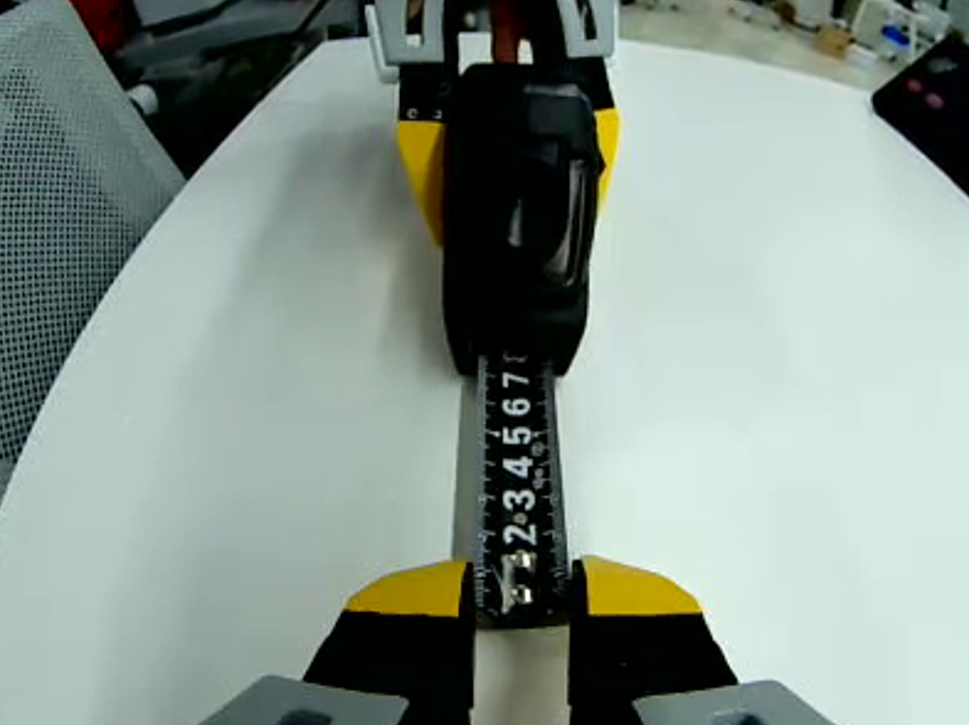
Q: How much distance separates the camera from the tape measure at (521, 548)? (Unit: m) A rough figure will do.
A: It's about 0.11 m away.
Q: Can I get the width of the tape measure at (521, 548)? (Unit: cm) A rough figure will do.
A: That'd be about 2 cm.
